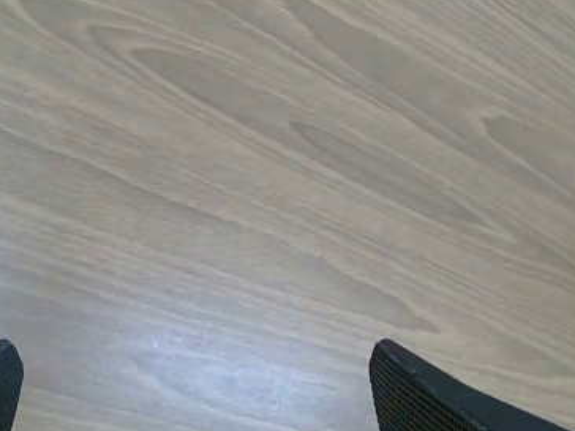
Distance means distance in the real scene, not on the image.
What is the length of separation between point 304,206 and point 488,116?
17.3 centimetres

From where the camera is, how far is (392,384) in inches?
5.25

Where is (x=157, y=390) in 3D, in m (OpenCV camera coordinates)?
(-0.061, 0.082, 0.278)

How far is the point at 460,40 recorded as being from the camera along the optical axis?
0.447m

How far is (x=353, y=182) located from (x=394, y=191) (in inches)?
1.23

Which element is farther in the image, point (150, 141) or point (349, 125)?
point (349, 125)

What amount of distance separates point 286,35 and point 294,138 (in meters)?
0.061

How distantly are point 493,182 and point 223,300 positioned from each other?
0.221 meters

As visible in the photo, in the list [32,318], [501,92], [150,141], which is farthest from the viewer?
[501,92]

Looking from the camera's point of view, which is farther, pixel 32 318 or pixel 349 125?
pixel 349 125

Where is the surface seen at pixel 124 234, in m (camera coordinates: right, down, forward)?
(-0.077, 0.009, 0.287)

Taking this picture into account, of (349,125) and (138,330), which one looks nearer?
(138,330)

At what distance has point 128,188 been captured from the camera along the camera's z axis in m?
0.293

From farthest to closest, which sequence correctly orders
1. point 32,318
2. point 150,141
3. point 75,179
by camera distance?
point 150,141, point 75,179, point 32,318

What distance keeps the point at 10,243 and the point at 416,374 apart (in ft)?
0.658

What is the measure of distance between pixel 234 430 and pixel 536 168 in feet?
0.969

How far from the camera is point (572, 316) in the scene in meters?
0.453

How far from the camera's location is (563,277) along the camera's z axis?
0.456m

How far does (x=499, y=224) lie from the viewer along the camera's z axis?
43.0 centimetres

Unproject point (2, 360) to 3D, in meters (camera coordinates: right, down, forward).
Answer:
(-0.063, 0.032, 0.129)

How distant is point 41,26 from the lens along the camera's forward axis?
28.7cm

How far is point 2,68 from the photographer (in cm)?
27.2

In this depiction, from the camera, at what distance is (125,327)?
27.7cm
